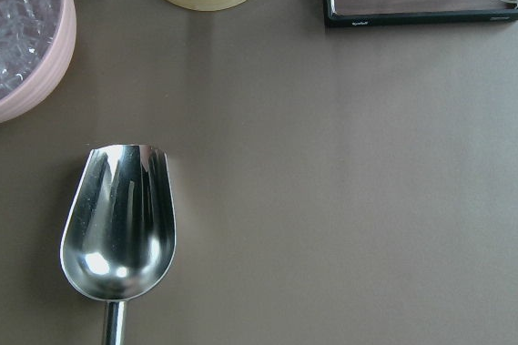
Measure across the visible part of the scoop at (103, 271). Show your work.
Actual size ≈ 8.3 cm
Edges: (59, 257), (152, 288)
Size in the image = sqrt((152 - 59)^2 + (288 - 257)^2) = 98 px
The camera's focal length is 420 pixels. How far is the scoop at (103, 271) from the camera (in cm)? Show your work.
Depth = focal length * actual size / size in the image = 420 * 8.3 / 98 = 35.6 cm
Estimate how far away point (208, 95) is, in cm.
42.2
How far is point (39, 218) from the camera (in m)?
0.40
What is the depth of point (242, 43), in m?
0.43
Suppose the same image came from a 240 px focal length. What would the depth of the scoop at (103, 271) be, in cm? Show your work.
Depth = focal length * actual size / size in the image = 240 * 8.3 / 98 = 20.3 cm
